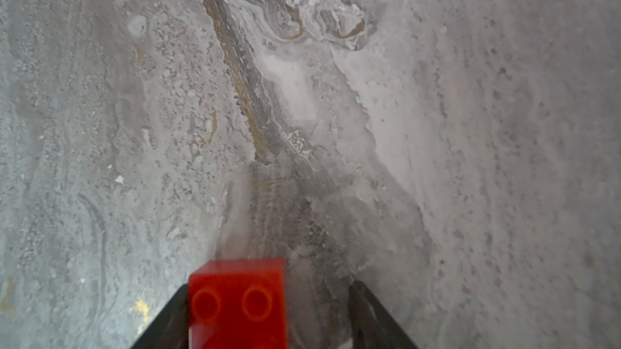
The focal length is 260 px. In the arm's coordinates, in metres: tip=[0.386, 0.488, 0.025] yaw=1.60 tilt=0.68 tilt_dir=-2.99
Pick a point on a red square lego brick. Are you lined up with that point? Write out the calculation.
Red square lego brick: at (238, 323)
Spot straight below the gripper: (275, 298)
Error right in the image ~ -0.010 m
Error up in the image ~ -0.003 m
Image right, in the arm's axes = (cos(yaw), sin(yaw)) = (cos(1.60), sin(1.60)) = (-0.029, 1.000)
Image up, in the arm's axes = (-sin(yaw), cos(yaw)) = (-1.000, -0.029)
Move = error right * image right + error up * image up = -0.010 * (-0.029, 1.000) + (-0.003) * (-1.000, -0.029) = (0.003, -0.010) m
Goal = tip + move = (0.386, 0.488) + (0.003, -0.010) = (0.389, 0.478) m
Distance to move = sqrt(0.003**2 + (-0.010)**2) = 0.010 m
Lined up (within 0.02 m)? 0.010 < 0.02, so yes
